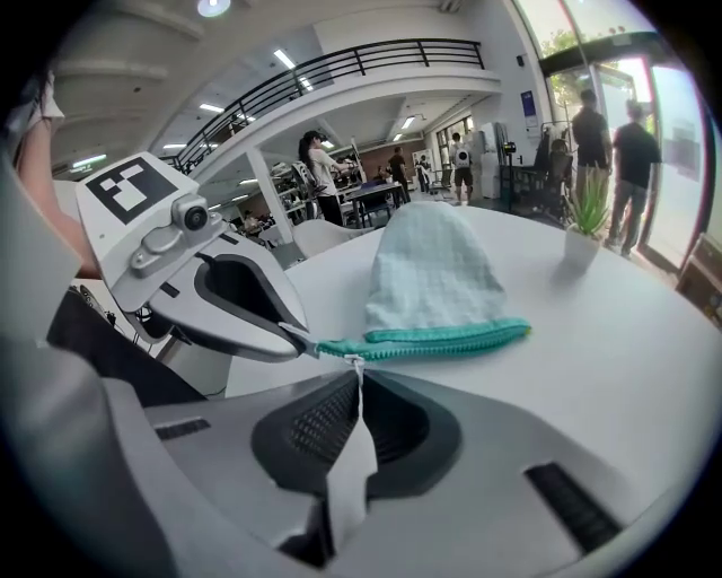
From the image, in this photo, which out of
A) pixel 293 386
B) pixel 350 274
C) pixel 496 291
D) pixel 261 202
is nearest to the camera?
pixel 293 386

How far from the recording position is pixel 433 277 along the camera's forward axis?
159 mm

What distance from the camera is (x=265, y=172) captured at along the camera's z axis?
2861 mm

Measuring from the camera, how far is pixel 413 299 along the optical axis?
0.15 metres

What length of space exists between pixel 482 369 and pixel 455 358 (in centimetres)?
2.2

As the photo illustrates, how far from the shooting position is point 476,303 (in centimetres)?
12.9

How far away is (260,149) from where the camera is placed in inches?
106.84

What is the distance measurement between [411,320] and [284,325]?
9.5 cm

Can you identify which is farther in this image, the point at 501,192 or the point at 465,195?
the point at 465,195

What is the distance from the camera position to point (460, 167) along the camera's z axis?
118.72 inches

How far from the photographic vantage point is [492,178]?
102.30 inches

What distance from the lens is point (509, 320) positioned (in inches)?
4.16

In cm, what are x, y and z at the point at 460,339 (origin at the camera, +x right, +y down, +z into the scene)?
(7.1, 3.9, 10.8)

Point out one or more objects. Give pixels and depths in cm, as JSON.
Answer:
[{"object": "pouch", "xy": [436, 276], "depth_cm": 15.9}]

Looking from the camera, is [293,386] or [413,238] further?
[413,238]

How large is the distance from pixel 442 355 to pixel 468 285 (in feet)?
0.23

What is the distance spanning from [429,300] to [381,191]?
171.2 centimetres

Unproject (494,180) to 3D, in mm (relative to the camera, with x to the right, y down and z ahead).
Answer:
(2685, -2110, 2569)
